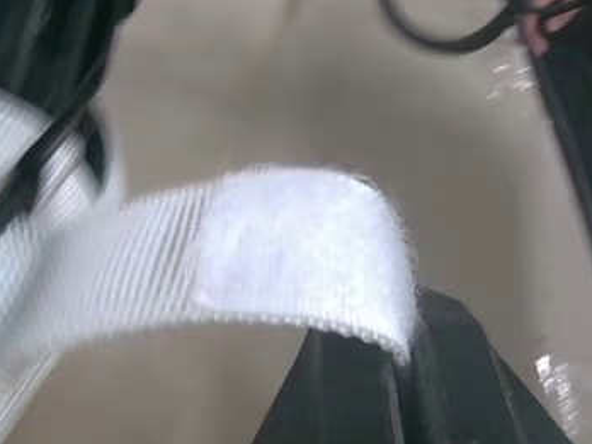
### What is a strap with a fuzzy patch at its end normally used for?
Fastening or holding something in place

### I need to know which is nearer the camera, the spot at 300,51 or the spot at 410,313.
spot at 410,313

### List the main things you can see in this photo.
White fabric strap, black cable, dark gripper parts, beige surface

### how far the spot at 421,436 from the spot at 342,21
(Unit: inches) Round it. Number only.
10

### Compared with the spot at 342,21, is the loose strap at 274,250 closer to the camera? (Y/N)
Y

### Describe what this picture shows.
A ribbed white fabric strap with a fuzzy end patch stretches from the left toward the dark gripper at the bottom, above a blurry beige surface with a black cable at the top right.

